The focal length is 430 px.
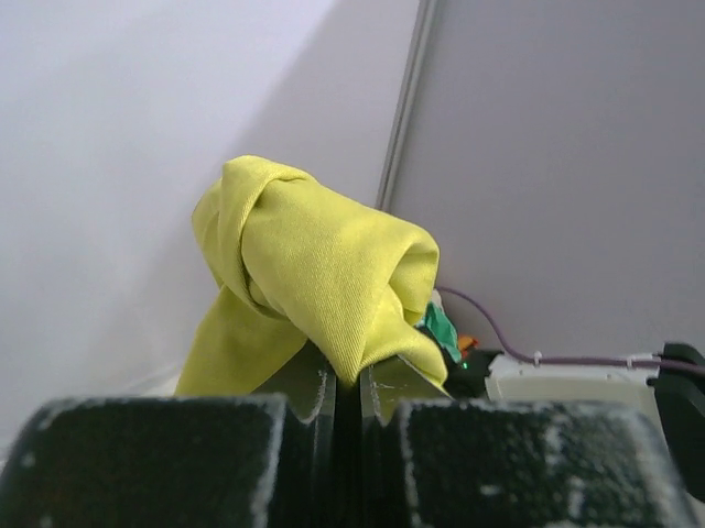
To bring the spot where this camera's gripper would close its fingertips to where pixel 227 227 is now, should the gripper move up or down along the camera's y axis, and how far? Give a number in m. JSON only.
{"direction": "up", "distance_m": 0.029}

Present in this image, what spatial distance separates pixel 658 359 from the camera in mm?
429

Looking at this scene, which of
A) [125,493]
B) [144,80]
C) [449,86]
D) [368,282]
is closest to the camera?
[125,493]

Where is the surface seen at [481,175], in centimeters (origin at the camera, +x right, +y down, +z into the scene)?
(24.9, -18.1, 84.4)

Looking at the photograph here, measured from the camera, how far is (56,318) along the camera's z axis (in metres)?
0.605

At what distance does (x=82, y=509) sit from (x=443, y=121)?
0.924m

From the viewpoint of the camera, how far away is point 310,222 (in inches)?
4.49

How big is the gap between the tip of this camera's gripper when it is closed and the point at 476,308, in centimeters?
84.1

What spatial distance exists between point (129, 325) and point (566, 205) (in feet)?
2.515

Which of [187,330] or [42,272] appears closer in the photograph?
[42,272]

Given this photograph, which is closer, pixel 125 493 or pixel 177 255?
pixel 125 493

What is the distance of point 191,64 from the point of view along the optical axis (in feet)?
1.847

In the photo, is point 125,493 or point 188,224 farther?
point 188,224

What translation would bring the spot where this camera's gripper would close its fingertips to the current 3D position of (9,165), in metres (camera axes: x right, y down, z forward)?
(-0.388, -0.133, 0.330)

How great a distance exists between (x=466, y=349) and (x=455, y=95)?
0.513m

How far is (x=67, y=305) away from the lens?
60.7cm

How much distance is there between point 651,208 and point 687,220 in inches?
1.94

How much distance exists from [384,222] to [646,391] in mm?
401

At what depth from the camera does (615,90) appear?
645 millimetres

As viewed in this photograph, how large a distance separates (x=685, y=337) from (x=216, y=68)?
809mm

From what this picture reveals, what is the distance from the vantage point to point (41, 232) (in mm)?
537

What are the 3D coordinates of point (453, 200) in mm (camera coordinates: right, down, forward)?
(207, -141, 908)

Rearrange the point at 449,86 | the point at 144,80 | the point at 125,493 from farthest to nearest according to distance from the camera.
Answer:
1. the point at 449,86
2. the point at 144,80
3. the point at 125,493

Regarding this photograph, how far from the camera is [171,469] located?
32 mm

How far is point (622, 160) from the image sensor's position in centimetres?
66.2

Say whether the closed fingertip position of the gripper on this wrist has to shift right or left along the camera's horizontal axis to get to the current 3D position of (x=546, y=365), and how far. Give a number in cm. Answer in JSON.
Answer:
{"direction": "right", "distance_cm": 22.0}

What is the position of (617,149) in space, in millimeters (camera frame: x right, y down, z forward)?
(410, -185, 664)
